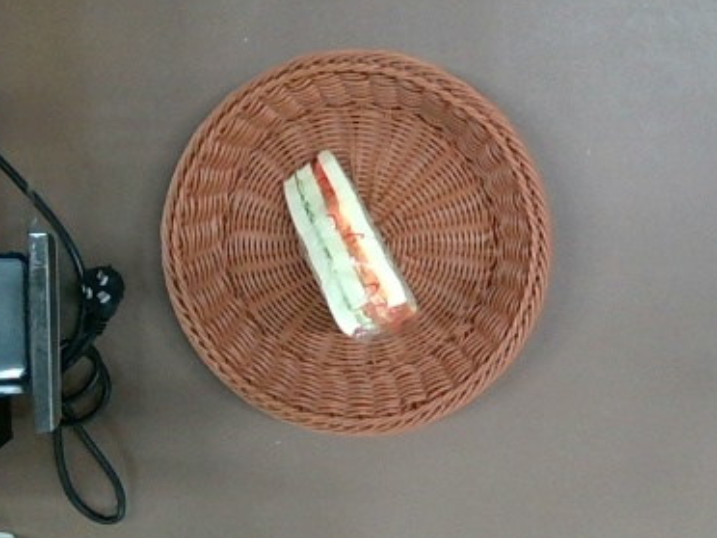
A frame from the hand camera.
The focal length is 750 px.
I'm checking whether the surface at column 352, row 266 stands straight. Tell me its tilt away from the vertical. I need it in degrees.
48

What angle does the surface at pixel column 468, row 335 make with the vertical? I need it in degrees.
53

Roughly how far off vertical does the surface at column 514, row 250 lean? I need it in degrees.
39

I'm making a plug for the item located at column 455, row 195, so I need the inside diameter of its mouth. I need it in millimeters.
273

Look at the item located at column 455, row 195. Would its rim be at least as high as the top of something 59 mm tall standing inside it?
Nope

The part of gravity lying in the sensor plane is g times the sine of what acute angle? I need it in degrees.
11

